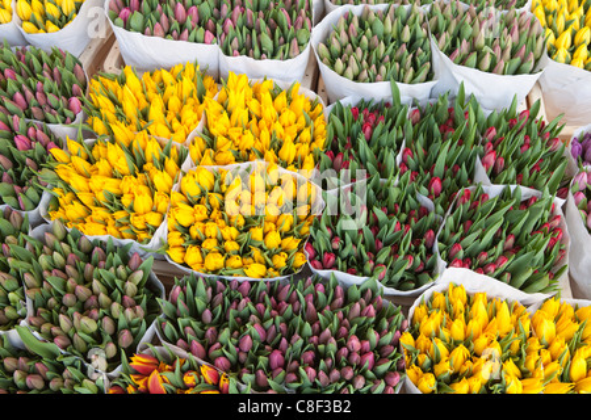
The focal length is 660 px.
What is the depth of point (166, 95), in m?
1.125
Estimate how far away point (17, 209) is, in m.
1.049
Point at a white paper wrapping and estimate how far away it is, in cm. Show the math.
Pixel: (472, 289)
Endpoints: (409, 323), (543, 294)
Span in the image = √((543 - 409)² + (323 - 294)²) = 137 px
Real span ≈ 19.7 cm
Depth = focal length × real span / span in the image = 660 × 19.7 / 137 = 94.9 cm
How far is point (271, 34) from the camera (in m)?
1.219
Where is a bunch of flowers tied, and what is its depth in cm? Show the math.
Pixel: (290, 334)
Endpoints: (162, 318), (401, 355)
Span in the image = √((401 - 162)² + (355 - 318)²) = 242 px
Real span ≈ 33.5 cm
Depth = focal length × real span / span in the image = 660 × 33.5 / 242 = 91.4 cm
